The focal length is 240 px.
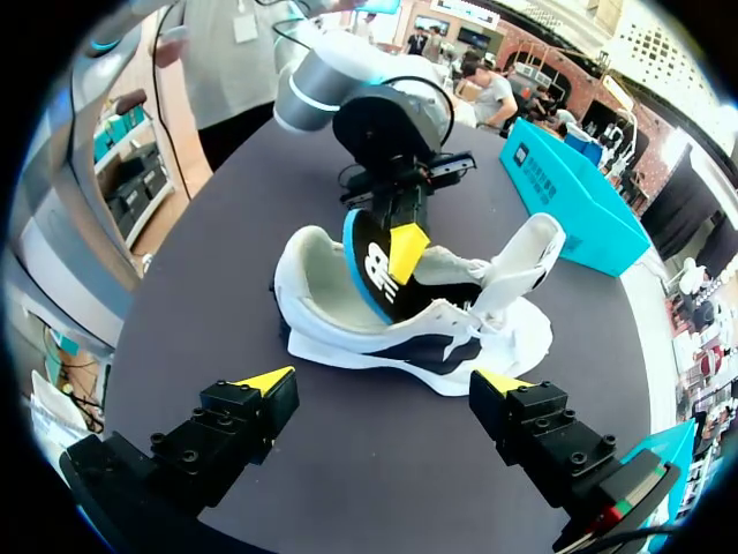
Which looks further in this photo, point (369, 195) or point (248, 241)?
point (248, 241)

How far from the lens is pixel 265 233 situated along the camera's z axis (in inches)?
11.58

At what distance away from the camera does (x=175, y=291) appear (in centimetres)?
22.5

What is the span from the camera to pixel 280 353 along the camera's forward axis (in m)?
0.219

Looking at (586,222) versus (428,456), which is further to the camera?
(586,222)

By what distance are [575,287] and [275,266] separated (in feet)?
1.614

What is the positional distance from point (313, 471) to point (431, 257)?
216 mm

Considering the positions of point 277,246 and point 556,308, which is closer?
point 277,246

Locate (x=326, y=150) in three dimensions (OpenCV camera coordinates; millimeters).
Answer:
(-117, -269, 429)

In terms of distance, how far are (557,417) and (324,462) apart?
197 millimetres

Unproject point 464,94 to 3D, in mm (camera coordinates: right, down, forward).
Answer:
(690, -1655, 1559)

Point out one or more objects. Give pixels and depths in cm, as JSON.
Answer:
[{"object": "insole", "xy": [371, 271], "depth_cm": 14.6}]

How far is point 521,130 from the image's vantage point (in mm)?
443

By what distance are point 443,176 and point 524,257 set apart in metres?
0.095

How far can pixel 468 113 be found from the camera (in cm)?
142.8

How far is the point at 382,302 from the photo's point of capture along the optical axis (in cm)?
14.7

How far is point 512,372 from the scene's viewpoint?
0.207 m

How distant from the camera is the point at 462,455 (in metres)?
0.191
